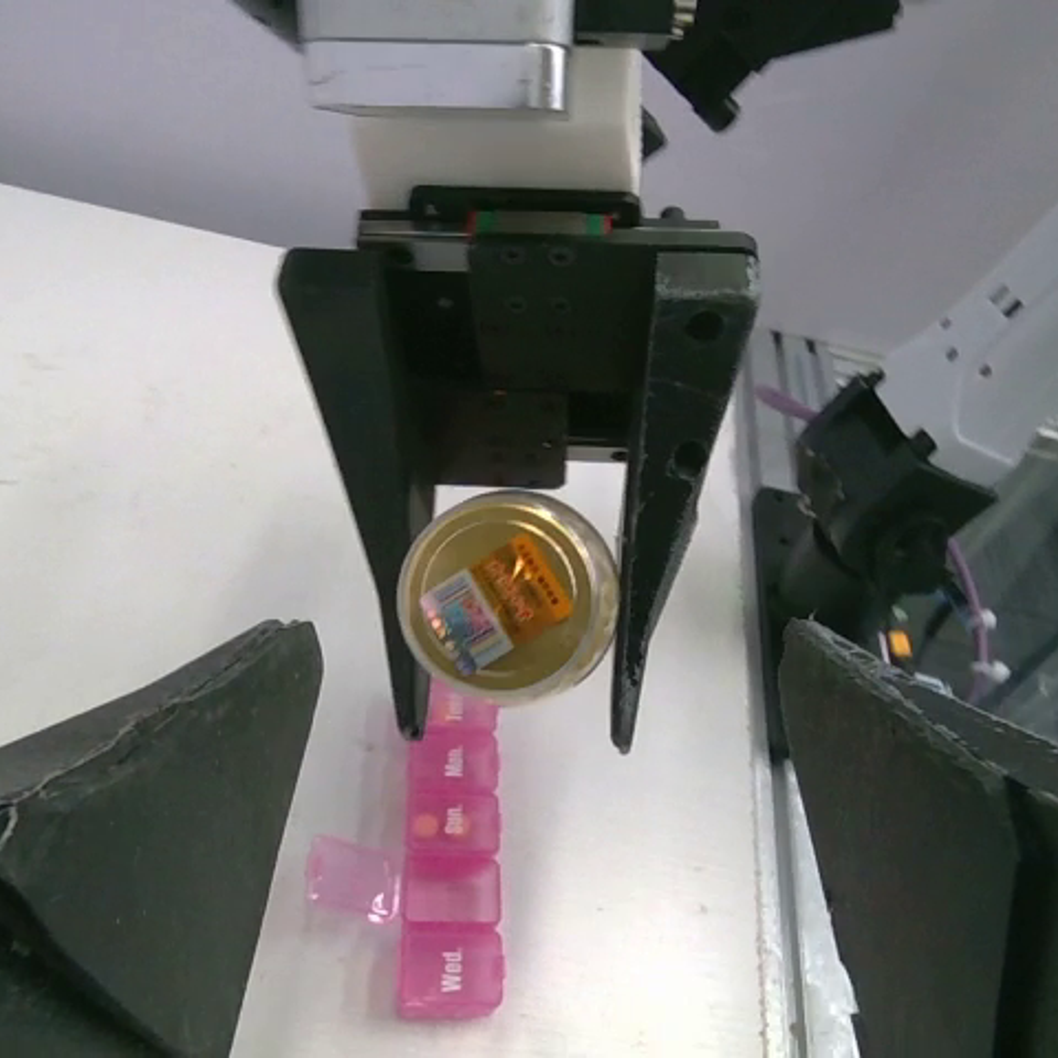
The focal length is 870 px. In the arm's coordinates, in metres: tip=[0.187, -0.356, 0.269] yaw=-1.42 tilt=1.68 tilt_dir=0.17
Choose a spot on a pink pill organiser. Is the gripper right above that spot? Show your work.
Pink pill organiser: at (441, 891)
Going straight down, the gripper lands at: (523, 718)
Offset right in the picture ≈ -0.003 m
Offset up in the picture ≈ 0.053 m (as if seen from straight overhead; perspective puts the point's pixel below the landing spot)
Picture right, in the arm's axes = (cos(yaw), sin(yaw)) = (cos(-1.42), sin(-1.42)) = (0.150, -0.989)
Picture up, in the arm's axes = (-sin(yaw), cos(yaw)) = (0.989, 0.150)
Move = offset right · picture right + offset up · picture up = -0.003 · (0.150, -0.989) + 0.053 · (0.989, 0.150) = (0.052, 0.011) m
New position = tip + move = (0.187, -0.356) + (0.052, 0.011) = (0.239, -0.345) m
Length of the move = √(0.052² + 0.011²) = 0.053 m
Lined up (within 0.02 m)? 0.053 ≥ 0.02, so no
